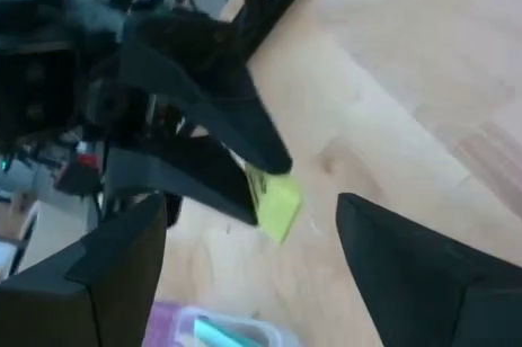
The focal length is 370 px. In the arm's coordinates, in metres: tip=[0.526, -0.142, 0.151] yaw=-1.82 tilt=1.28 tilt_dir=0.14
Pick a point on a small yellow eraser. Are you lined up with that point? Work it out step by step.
Small yellow eraser: pixel (276, 194)
Where the gripper would land, going straight down: (486, 314)
Gap right in the picture ≈ -0.004 m
Gap up in the picture ≈ 0.015 m
Picture right, in the arm's axes = (cos(yaw), sin(yaw)) = (cos(-1.82), sin(-1.82)) = (-0.247, -0.969)
Picture up, in the arm's axes = (-sin(yaw), cos(yaw)) = (0.969, -0.247)
Move = gap right × picture right + gap up × picture up = -0.004 × (-0.247, -0.969) + 0.015 × (0.969, -0.247) = (0.016, 0.000) m
Goal = tip + move = (0.526, -0.142) + (0.016, 0.000) = (0.542, -0.142) m
Distance to move = √(0.016² + 0.000²) = 0.016 m
Lined up (within 0.02 m)? 0.016 < 0.02, so yes
